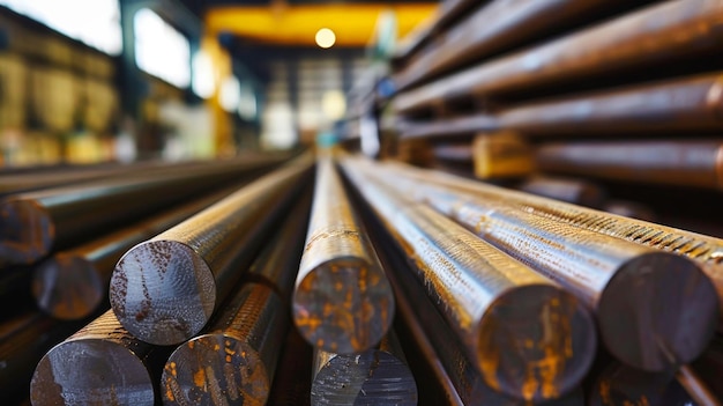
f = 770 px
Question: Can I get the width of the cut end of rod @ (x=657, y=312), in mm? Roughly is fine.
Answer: 82 millimeters

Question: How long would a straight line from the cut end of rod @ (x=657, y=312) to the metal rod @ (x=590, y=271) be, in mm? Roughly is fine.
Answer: 53 millimeters

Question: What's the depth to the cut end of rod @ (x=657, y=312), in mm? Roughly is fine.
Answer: 544 millimeters

